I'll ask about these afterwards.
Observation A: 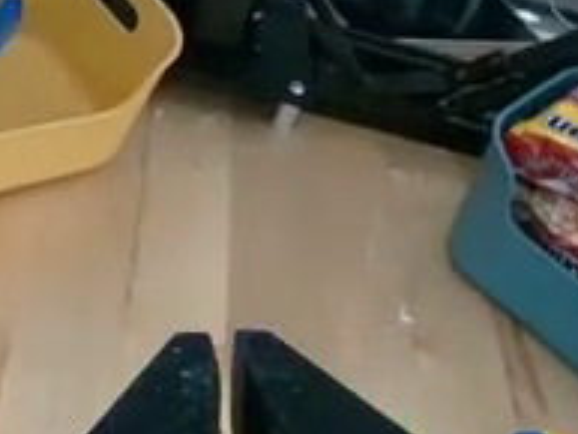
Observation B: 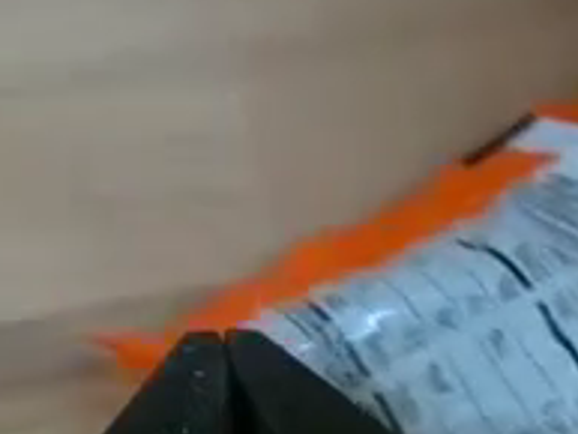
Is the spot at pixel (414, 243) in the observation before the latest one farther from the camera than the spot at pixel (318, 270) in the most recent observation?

Yes

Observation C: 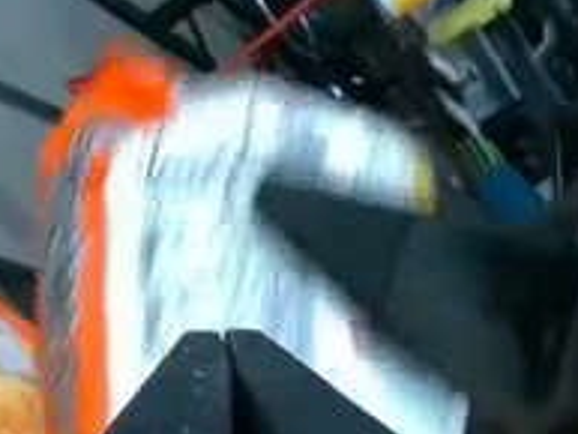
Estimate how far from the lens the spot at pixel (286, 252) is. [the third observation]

Roughly 9.5 in

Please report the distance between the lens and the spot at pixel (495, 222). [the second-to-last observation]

Roughly 5.0 in

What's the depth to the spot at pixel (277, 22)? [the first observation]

Roughly 23.4 in

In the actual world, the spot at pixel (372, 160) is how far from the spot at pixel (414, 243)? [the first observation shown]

Roughly 2.6 in

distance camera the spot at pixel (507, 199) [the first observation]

Roughly 19.6 in

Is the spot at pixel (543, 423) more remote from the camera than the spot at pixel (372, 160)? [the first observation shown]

No

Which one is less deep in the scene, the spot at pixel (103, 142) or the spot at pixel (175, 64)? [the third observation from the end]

The spot at pixel (103, 142)

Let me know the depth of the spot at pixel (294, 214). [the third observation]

Roughly 9.5 in

